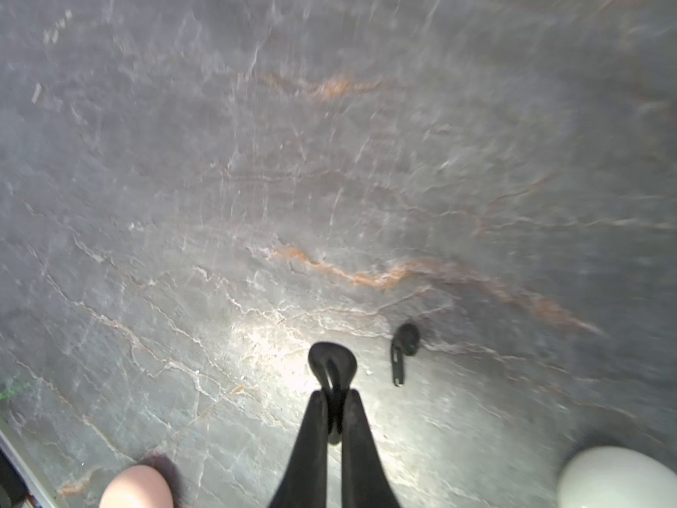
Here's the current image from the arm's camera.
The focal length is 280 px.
The black earbud at <332, 360> is at a depth of 4 in.
From the lens, the worktop at <317, 176> is about 7 in away.
The scene depth at point <504, 17> is 6 in.
Point <466, 23> lies at roughly 6 in from the camera.
The camera sees point <472, 86> at a depth of 6 in.
Point <361, 100> has a depth from the camera of 7 in.
Comparing point <320, 73> and point <99, 494>, the smaller distance from the camera belongs to point <320, 73>.
The distance between the lens and point <178, 144> is 8 in.
